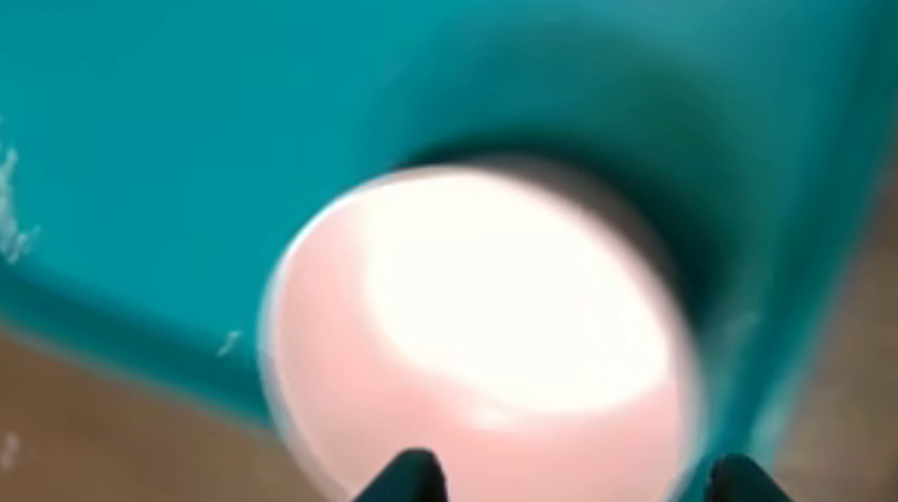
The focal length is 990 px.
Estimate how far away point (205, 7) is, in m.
0.32
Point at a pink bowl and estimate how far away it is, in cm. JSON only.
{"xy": [482, 360], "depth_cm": 30.7}
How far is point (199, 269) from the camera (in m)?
0.35
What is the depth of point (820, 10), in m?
0.26
